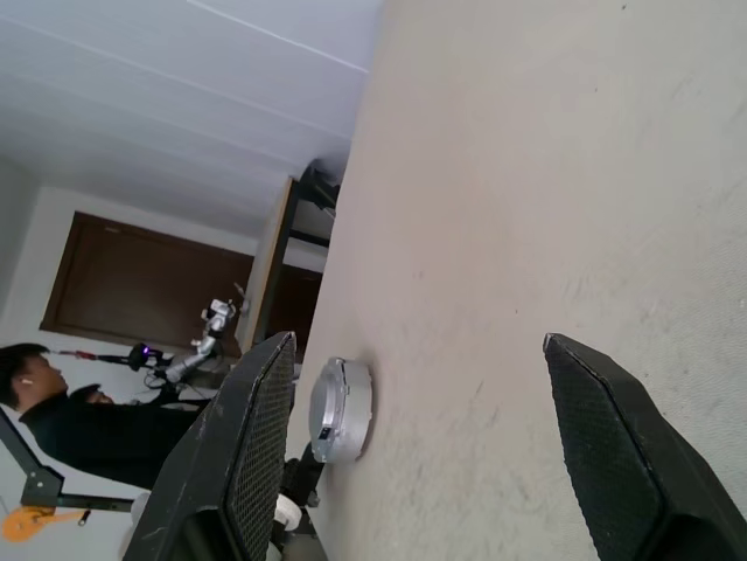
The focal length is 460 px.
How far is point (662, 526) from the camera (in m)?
0.063
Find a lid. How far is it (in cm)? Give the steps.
Location: (337, 408)
Edge pixels: (340, 358), (340, 462)
Apparent size = 462 − 358 = 104 px
True size ≈ 8.8 cm
Distance = focal length × true size / apparent size = 460 × 8.8 / 104 = 38.9 cm
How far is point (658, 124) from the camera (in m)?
0.180
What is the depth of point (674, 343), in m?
0.152
